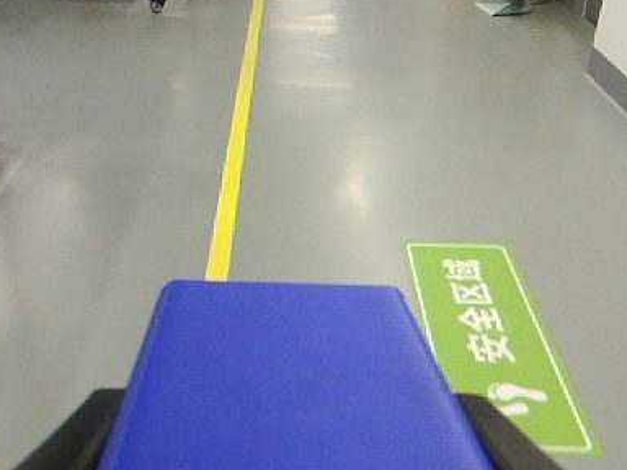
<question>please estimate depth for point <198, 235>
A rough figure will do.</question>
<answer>About 213 centimeters.</answer>
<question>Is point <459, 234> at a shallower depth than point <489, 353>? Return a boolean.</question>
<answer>false</answer>
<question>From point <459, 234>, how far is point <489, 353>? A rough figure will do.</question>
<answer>Just about 53 centimeters.</answer>
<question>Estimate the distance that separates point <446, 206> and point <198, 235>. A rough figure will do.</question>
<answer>That's roughly 73 centimeters.</answer>
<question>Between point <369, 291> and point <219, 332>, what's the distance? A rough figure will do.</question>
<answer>My estimate is 4 centimeters.</answer>
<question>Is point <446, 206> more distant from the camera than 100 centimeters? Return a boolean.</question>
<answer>true</answer>
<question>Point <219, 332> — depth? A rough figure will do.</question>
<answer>Around 13 centimeters.</answer>
